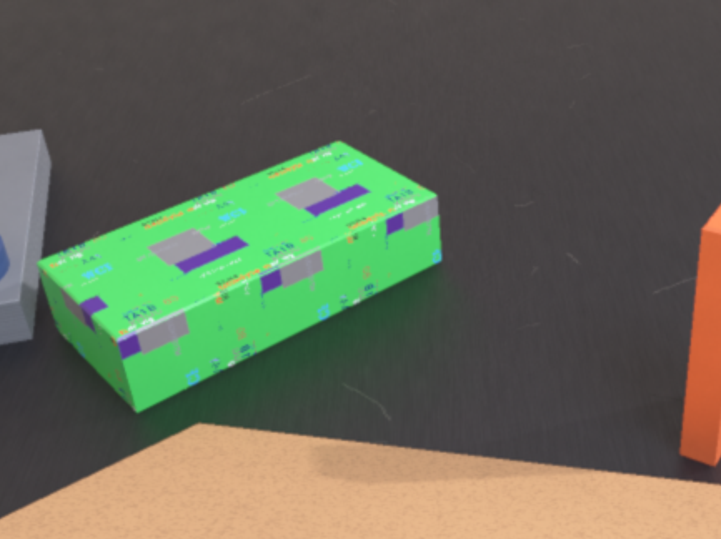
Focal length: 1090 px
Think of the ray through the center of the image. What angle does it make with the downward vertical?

about 57 degrees

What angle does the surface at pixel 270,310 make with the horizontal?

about 90 degrees

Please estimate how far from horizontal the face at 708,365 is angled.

about 90 degrees

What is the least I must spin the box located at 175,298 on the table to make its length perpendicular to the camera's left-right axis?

about 57 degrees

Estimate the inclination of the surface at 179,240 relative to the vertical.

about 90 degrees

